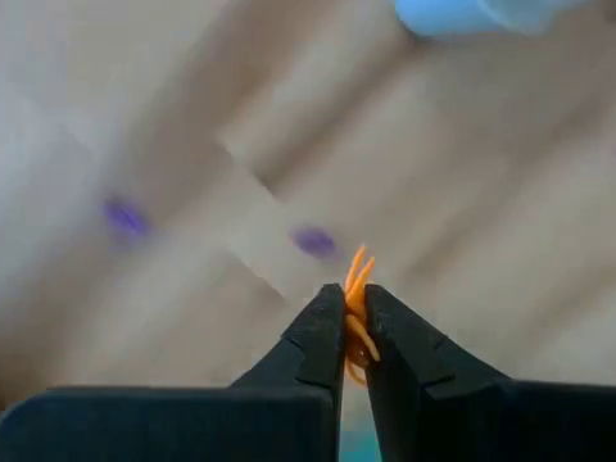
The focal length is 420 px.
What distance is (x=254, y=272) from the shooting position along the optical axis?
24.3cm

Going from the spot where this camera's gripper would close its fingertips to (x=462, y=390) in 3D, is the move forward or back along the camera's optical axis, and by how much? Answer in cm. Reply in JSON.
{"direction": "back", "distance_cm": 5.3}

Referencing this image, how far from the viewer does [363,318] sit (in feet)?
0.30

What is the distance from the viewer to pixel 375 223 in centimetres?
24.5

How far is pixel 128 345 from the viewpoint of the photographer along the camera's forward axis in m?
0.24

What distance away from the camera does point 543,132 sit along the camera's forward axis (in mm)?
245

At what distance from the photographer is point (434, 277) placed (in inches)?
10.27

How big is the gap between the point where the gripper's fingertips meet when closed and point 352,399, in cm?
19.2

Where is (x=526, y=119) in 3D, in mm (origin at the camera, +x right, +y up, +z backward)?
(128, 65, -241)

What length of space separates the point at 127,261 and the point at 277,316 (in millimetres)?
91

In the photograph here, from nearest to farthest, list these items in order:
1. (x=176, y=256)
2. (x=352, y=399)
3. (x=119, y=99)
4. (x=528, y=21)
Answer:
1. (x=528, y=21)
2. (x=119, y=99)
3. (x=176, y=256)
4. (x=352, y=399)

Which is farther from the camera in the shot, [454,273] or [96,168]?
[454,273]

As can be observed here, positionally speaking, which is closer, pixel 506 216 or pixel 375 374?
pixel 375 374

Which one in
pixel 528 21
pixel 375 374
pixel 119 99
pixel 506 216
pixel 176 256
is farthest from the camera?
pixel 506 216

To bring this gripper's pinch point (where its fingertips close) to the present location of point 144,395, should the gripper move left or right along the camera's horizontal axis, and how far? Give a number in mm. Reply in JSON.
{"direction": "left", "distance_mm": 26}

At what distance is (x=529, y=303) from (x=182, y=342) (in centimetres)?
22.7

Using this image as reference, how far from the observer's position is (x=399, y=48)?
0.22 m

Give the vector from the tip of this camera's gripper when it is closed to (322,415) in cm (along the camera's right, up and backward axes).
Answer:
(-1.1, 0.5, 7.4)

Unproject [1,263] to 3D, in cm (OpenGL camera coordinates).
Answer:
(-16.3, -1.7, -22.1)

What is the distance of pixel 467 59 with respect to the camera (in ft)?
0.74

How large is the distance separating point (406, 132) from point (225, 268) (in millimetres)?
128

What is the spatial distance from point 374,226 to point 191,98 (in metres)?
0.12

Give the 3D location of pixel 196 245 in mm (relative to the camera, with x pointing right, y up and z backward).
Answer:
(-62, -8, -233)

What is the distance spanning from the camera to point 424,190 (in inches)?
9.60

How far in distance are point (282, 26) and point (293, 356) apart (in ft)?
0.61

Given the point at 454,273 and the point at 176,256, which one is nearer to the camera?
the point at 176,256

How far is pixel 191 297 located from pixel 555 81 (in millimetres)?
244
